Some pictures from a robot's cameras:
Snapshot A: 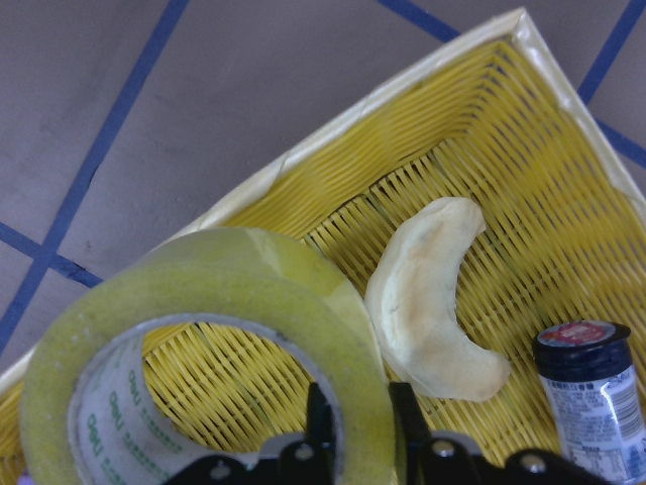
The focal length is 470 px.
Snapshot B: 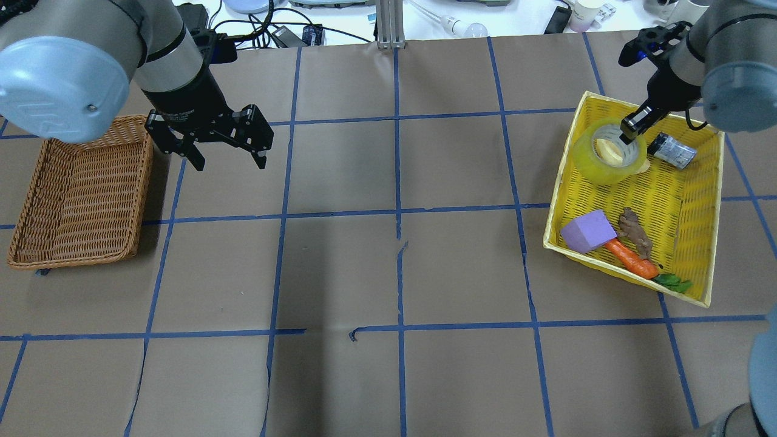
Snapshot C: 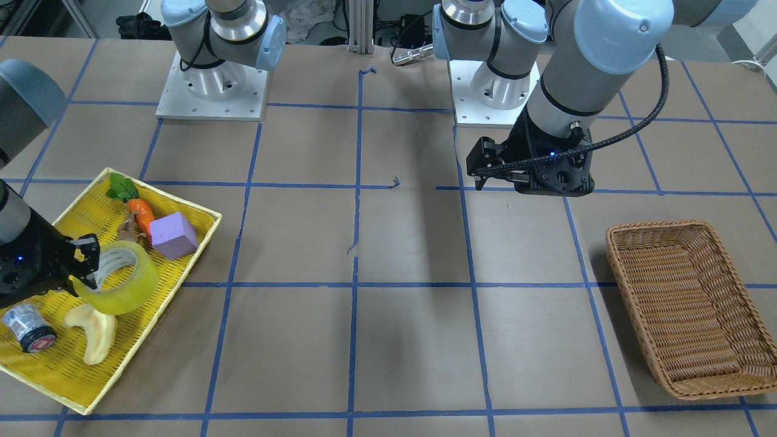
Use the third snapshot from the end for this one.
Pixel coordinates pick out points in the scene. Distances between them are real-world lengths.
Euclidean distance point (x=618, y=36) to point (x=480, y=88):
11 cm.
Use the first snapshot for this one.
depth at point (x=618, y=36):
28 cm.
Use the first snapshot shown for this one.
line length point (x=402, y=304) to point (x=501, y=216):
9 cm.
